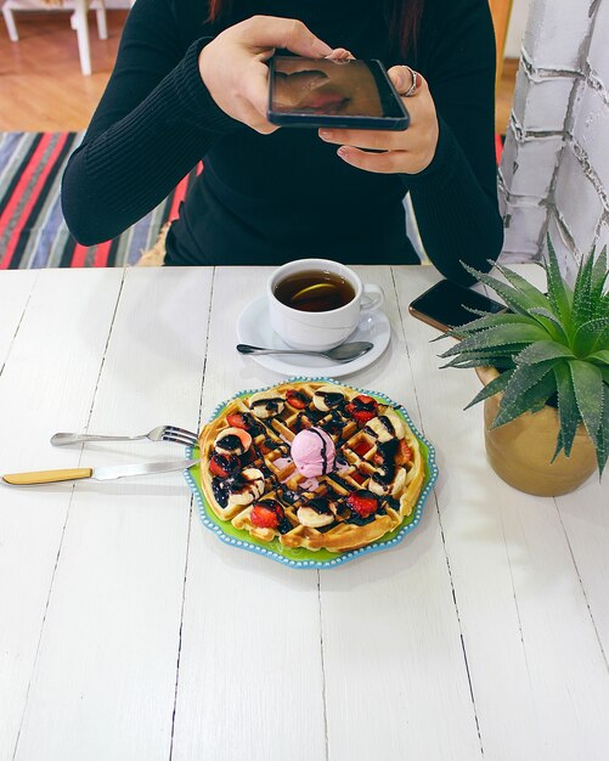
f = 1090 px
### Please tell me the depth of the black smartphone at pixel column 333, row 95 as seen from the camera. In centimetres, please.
I'd estimate 99.6 centimetres.

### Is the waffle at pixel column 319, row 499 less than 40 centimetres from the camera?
Nope.

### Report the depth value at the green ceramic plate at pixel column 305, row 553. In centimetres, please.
Somewhere near 97.3 centimetres.

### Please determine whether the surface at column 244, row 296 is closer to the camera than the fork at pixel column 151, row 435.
Nope.

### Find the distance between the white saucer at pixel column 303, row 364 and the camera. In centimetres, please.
Roughly 117.6 centimetres.

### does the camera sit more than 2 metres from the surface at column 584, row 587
Nope.

